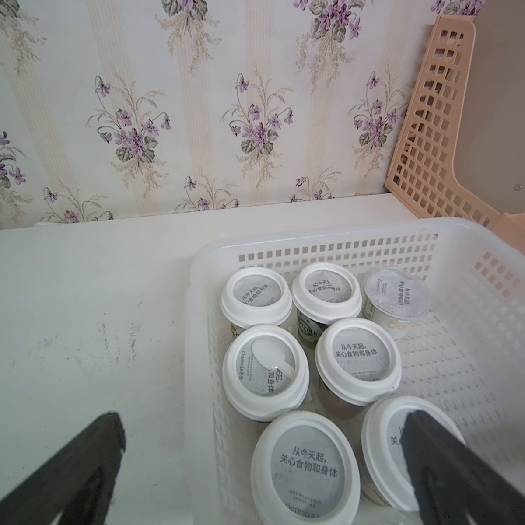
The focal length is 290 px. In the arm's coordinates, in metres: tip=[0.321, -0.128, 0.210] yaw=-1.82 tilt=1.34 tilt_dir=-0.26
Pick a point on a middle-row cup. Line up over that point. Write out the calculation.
Middle-row cup: pixel (359, 358)
Spot straight below the gripper: (255, 516)
Offset right in the picture ≈ 0.086 m
Offset up in the picture ≈ 0.099 m
Picture right, in the arm's axes = (cos(yaw), sin(yaw)) = (cos(-1.82), sin(-1.82)) = (-0.247, -0.969)
Picture up, in the arm's axes = (-sin(yaw), cos(yaw)) = (0.969, -0.247)
Move = offset right · picture right + offset up · picture up = 0.086 · (-0.247, -0.969) + 0.099 · (0.969, -0.247) = (0.075, -0.108) m
New position = tip + move = (0.321, -0.128) + (0.075, -0.108) = (0.396, -0.236) m
Length of the move = √(0.075² + (-0.108)²) = 0.131 m
Already lined up (within 0.02 m)? 0.131 ≥ 0.02, so no
